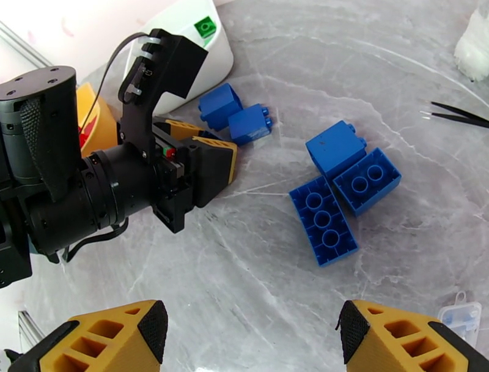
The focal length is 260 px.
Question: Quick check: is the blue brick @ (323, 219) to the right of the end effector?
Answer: yes

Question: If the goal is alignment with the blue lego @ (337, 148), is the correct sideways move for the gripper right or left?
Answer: right

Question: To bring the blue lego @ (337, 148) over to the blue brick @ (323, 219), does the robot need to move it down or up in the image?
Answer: down

